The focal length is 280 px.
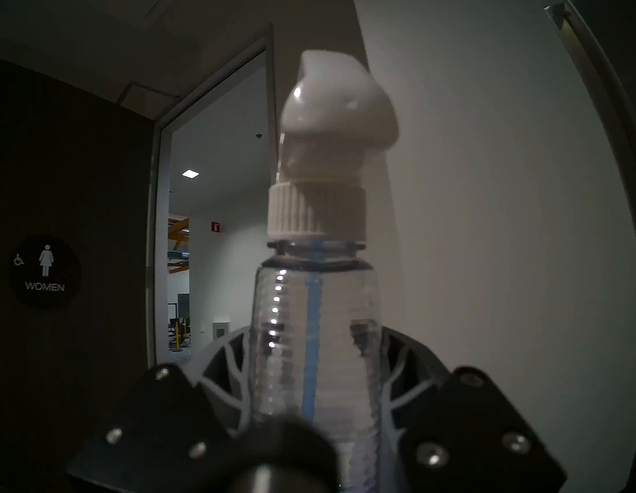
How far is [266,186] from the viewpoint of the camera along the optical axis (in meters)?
3.047

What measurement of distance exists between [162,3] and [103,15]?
0.300m

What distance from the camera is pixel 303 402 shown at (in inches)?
3.21

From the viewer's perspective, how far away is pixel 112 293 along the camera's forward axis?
117.6 centimetres

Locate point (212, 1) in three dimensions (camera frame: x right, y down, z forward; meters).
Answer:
(-0.486, -1.130, 1.100)

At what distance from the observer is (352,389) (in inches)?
3.30

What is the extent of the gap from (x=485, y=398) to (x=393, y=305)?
1.948 ft

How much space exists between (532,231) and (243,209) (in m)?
3.190

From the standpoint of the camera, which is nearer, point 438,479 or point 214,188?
point 438,479

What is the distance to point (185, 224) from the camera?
394.0cm

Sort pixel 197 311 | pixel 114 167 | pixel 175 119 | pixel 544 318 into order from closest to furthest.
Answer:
pixel 544 318 → pixel 114 167 → pixel 175 119 → pixel 197 311

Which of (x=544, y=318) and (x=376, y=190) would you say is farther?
(x=376, y=190)

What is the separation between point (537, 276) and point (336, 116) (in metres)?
0.339

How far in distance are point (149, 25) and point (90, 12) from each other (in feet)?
1.022

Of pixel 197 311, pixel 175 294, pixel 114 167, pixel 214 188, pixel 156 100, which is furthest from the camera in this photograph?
pixel 175 294

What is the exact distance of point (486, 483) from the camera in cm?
4.4

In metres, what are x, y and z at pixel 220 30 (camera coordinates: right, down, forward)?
(-0.478, -1.065, 1.236)

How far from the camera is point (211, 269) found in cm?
354.6

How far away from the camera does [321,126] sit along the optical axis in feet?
0.233

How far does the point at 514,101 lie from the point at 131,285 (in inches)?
60.36

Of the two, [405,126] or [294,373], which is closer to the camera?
[294,373]

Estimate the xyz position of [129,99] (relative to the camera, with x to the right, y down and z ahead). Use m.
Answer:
(-0.986, -0.770, 1.308)

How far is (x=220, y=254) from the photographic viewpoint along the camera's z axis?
11.344 feet
